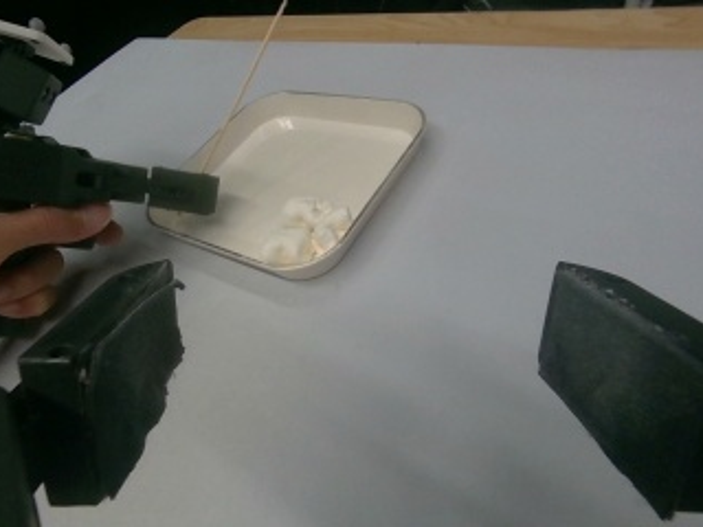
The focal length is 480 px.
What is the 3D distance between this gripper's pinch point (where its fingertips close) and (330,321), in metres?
0.125

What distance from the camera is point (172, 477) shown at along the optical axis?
0.655ft

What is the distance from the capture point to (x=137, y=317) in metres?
0.074

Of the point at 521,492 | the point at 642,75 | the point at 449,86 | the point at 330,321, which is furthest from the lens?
the point at 449,86

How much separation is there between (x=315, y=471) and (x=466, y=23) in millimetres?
411

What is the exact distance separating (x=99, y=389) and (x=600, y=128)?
0.971 feet

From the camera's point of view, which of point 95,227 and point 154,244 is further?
point 154,244

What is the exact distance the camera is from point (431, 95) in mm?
345

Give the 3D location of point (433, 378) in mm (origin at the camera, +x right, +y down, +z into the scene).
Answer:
(34, 49, 205)

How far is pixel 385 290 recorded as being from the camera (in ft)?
0.789

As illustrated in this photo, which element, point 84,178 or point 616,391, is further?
point 84,178

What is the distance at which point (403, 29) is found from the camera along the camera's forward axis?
466 mm

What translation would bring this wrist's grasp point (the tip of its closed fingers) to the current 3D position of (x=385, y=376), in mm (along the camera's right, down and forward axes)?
(15, 43, 98)

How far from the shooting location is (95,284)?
29.5 centimetres

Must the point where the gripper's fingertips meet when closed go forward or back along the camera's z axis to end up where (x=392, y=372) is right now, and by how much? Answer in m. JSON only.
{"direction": "forward", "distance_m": 0.098}

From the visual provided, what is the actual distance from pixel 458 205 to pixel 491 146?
0.053 meters

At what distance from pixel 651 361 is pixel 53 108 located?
23.98 inches

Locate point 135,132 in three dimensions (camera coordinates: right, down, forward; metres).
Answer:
(-0.198, -0.120, 0.420)

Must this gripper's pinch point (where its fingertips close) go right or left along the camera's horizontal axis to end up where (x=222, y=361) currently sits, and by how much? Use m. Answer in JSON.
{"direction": "left", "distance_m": 0.063}

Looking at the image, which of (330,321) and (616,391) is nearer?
(616,391)

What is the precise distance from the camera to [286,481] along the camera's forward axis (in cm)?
18.9

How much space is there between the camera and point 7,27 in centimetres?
21.2

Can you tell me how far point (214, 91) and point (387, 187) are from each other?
254mm

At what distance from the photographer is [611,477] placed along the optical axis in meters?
0.168

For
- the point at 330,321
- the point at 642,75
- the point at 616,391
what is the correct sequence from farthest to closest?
the point at 642,75 > the point at 330,321 > the point at 616,391

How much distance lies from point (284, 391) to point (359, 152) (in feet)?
0.561

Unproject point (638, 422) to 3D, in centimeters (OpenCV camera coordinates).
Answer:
(4.3, 2.4, 7.6)
